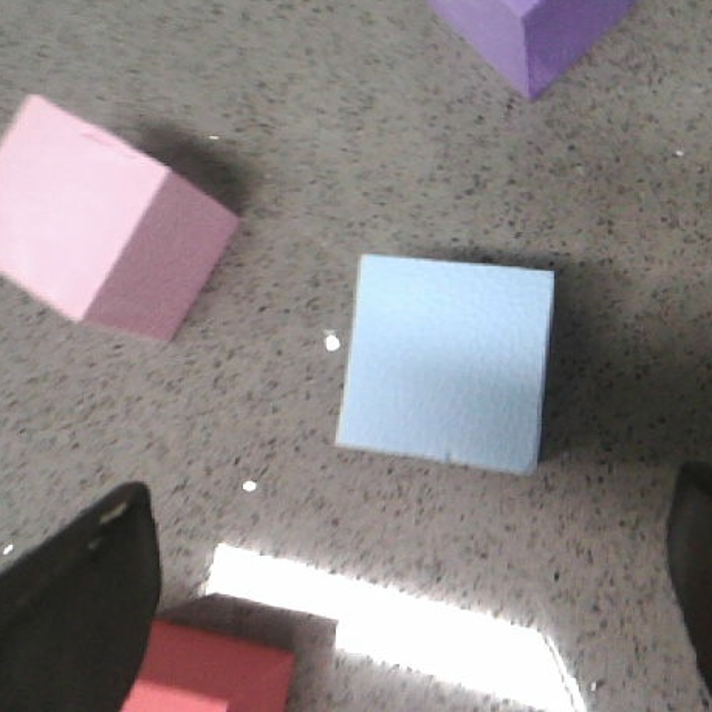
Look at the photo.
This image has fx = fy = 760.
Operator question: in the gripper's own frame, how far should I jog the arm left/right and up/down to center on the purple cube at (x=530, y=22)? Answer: 3.5 cm right, 7.5 cm up.
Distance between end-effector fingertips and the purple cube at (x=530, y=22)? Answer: 18.3 cm.
